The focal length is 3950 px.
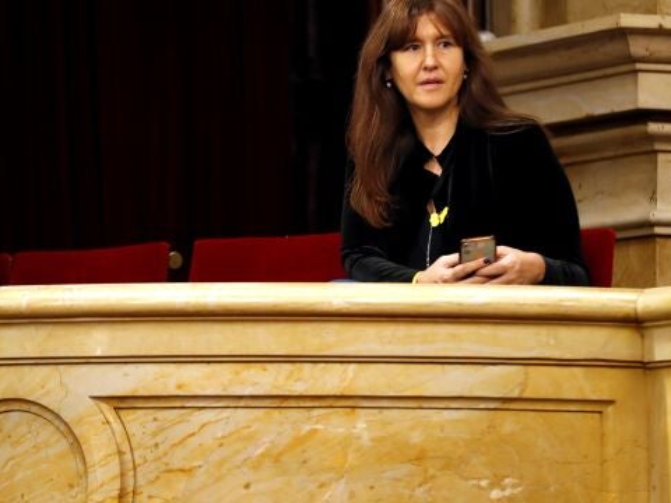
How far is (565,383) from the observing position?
5.46 metres

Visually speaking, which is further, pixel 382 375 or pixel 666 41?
pixel 666 41

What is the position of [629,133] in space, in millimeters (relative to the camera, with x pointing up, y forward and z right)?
(246, 8235, 614)

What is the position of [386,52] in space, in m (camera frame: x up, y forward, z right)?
(0.35, 6.85, 0.09)

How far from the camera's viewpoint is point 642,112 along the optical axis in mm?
8227

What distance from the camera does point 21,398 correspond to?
545 cm

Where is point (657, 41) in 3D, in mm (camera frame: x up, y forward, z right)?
(435, 8165, 667)

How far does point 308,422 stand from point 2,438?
44 cm

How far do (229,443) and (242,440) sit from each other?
18 millimetres

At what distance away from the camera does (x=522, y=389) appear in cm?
542

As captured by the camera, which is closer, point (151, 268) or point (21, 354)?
point (21, 354)

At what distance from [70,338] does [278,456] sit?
335mm

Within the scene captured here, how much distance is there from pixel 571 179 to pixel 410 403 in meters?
3.18

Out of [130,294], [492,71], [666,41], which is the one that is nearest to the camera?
[130,294]

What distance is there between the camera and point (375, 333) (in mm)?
5379

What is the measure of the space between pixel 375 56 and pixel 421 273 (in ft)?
2.40

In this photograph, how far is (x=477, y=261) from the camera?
609 centimetres

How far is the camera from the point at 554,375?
5449mm

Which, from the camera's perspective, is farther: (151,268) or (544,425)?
(151,268)

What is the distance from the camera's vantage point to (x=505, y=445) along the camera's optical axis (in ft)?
17.7

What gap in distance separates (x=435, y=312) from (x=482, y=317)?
73mm

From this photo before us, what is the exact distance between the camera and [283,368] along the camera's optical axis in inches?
211

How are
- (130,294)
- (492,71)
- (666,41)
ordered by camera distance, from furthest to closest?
1. (666,41)
2. (492,71)
3. (130,294)
